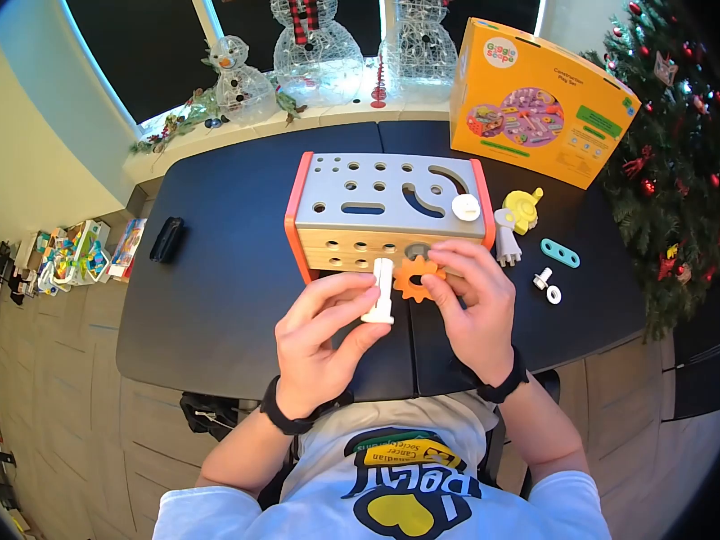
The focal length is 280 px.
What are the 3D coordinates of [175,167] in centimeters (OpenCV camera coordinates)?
(-52.7, -29.5, 62.8)

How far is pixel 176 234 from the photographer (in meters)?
0.511

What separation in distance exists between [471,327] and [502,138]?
47.9cm

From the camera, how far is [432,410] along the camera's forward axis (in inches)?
17.16

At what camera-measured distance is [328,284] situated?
0.733ft

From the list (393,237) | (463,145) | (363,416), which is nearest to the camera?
(393,237)

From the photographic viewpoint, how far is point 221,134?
125.1cm

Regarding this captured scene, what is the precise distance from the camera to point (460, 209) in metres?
0.290

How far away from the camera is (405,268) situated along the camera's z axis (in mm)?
274

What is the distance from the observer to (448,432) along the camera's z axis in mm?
400

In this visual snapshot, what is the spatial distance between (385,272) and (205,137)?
61.79 inches

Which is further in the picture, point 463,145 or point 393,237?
point 463,145

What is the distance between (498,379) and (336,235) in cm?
25.0

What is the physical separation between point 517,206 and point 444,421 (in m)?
0.417

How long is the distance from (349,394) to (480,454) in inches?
13.91

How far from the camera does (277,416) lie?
24.6cm

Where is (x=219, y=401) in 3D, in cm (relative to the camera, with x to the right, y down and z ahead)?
(-40.0, 38.8, 66.3)

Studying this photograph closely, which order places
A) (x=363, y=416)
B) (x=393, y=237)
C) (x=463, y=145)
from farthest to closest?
(x=463, y=145) > (x=363, y=416) > (x=393, y=237)

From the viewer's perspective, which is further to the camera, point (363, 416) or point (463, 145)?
point (463, 145)

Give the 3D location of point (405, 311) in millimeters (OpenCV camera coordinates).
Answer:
(71, 64, 425)

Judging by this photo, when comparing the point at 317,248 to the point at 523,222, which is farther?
the point at 523,222

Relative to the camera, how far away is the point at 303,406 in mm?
236

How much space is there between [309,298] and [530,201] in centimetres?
47.4
